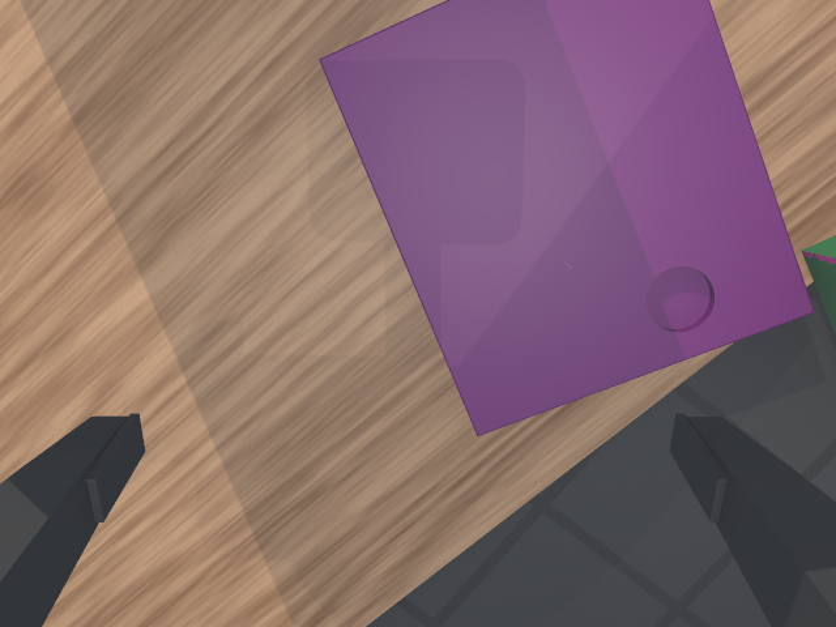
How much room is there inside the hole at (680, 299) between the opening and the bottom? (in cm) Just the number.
0.4
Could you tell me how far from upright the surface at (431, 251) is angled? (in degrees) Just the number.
90
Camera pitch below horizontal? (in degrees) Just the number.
78
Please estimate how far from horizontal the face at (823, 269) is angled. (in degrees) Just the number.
90
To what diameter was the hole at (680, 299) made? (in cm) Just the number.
1.8
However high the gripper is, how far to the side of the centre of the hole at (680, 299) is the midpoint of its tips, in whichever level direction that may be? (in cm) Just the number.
6.8
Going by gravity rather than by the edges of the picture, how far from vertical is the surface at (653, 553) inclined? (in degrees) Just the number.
90
